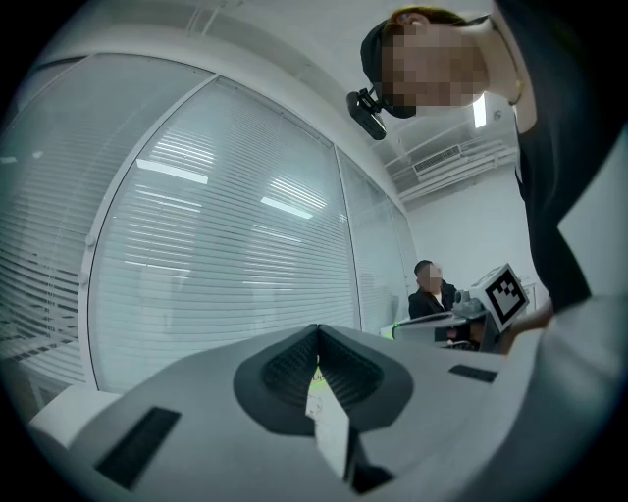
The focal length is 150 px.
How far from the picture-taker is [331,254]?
2.553ft

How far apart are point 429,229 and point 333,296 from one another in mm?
2816

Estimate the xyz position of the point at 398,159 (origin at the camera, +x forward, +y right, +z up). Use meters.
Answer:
(2.283, 1.578, 1.710)

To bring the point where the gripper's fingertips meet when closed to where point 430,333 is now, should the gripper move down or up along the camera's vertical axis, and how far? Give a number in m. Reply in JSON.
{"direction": "down", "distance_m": 0.048}

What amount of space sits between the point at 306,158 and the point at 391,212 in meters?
1.48

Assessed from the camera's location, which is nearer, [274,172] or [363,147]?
[274,172]

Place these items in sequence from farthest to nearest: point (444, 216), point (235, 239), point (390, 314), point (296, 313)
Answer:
1. point (444, 216)
2. point (390, 314)
3. point (296, 313)
4. point (235, 239)

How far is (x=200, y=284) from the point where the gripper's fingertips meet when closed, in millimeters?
411

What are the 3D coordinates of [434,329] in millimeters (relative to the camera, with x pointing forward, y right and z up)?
(137, 145, -96)

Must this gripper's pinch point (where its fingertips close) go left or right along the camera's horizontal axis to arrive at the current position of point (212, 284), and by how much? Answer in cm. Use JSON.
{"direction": "left", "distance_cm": 30.5}

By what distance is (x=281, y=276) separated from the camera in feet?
1.79

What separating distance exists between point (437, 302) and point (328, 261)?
3.037ft

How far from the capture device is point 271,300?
0.49 m

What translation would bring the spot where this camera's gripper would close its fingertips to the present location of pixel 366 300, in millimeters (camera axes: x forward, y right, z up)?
(775, 324, -264)

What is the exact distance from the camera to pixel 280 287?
0.53 metres

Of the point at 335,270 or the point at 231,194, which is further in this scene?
the point at 335,270

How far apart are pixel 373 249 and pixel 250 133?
111.5 centimetres

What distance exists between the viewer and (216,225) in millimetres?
423

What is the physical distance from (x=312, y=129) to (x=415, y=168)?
2104mm

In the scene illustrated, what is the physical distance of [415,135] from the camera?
1897 millimetres

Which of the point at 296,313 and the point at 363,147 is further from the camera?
the point at 363,147

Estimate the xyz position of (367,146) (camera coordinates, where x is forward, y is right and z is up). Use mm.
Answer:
(2118, 898, 1763)

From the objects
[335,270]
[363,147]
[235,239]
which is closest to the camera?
[235,239]

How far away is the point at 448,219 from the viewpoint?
86.54 inches

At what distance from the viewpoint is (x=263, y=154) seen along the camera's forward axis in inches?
24.74

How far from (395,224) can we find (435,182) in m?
1.34

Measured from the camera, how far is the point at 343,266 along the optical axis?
2.701 feet
